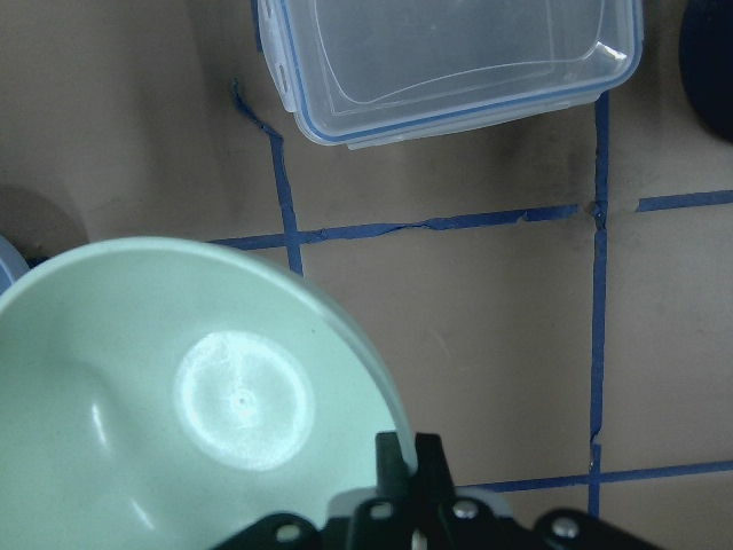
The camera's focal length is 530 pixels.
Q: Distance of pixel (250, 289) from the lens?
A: Approx. 16.8 cm.
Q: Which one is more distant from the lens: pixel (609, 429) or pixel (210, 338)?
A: Pixel (609, 429).
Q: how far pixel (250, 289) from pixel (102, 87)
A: Approx. 29.5 cm.
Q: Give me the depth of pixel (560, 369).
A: Approx. 43.8 cm.
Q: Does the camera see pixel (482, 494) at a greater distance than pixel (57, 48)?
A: No.
